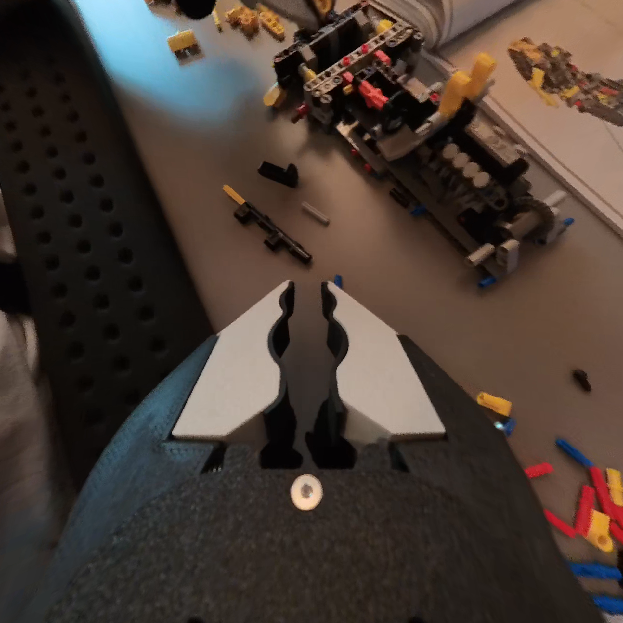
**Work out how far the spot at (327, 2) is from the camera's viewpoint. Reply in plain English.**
From the viewpoint of this photo, the spot at (327, 2) is 124 millimetres away.

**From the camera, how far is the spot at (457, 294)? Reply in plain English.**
The estimated depth of the spot at (457, 294) from the camera is 169 millimetres.

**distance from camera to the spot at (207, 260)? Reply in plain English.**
In camera coordinates, the spot at (207, 260) has a depth of 187 millimetres.

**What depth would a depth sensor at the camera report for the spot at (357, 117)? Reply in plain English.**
From where the picture was taken, the spot at (357, 117) is about 190 millimetres away.

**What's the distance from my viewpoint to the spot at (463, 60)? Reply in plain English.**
The camera sees the spot at (463, 60) at a depth of 204 millimetres.

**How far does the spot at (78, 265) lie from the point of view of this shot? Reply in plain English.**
From where the picture was taken, the spot at (78, 265) is about 170 millimetres away.

